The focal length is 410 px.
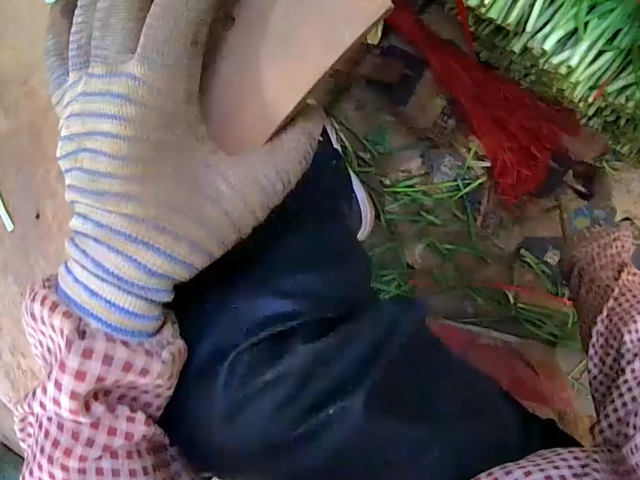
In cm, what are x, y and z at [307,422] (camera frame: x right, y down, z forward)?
(-1.0, 9.0, 19.0)

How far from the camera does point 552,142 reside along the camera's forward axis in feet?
1.555

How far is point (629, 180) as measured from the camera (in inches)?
18.83

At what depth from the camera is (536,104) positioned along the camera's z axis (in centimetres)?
45.7

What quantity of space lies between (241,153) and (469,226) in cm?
46.9

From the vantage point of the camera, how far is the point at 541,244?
0.550 meters

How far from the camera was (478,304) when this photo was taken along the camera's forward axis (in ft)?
2.100

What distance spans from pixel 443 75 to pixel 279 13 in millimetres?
400

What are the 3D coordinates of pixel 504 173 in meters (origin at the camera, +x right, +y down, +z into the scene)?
(0.250, -0.095, 0.515)

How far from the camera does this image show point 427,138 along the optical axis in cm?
53.1

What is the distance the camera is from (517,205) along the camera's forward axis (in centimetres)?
53.2

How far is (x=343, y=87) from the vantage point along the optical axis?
0.529 metres

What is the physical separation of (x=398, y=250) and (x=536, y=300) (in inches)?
9.64

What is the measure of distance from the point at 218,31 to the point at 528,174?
481mm

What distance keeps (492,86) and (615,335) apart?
1.103 feet

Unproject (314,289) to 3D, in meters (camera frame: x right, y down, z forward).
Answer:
(-0.004, 0.029, 0.240)

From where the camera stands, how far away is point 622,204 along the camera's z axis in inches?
19.42

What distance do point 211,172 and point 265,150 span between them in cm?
2.6
